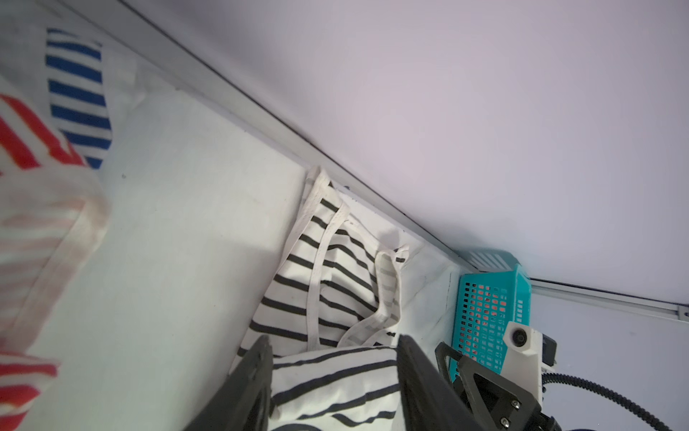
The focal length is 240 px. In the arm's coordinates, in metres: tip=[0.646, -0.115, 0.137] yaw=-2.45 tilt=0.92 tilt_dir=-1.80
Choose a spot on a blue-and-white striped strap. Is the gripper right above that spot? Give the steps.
Blue-and-white striped strap: pixel (76, 94)
Spot straight below the gripper: (228, 292)
Gap right in the picture: about -0.074 m
Gap up in the picture: about 0.102 m
Picture right, in the arm's axes = (cos(yaw), sin(yaw)) = (cos(-2.45), sin(-2.45)) = (-0.770, -0.638)
Picture up, in the arm's axes = (-sin(yaw), cos(yaw)) = (0.638, -0.770)
Move = gap right * picture right + gap up * picture up = -0.074 * (-0.770, -0.638) + 0.102 * (0.638, -0.770) = (0.122, -0.031) m
Target = tip + move = (0.646, -0.115) + (0.122, -0.031) = (0.768, -0.146) m
Length of the move = sqrt(0.122^2 + (-0.031)^2) = 0.126 m
Lined up (within 0.02 m)? 0.126 >= 0.02, so no
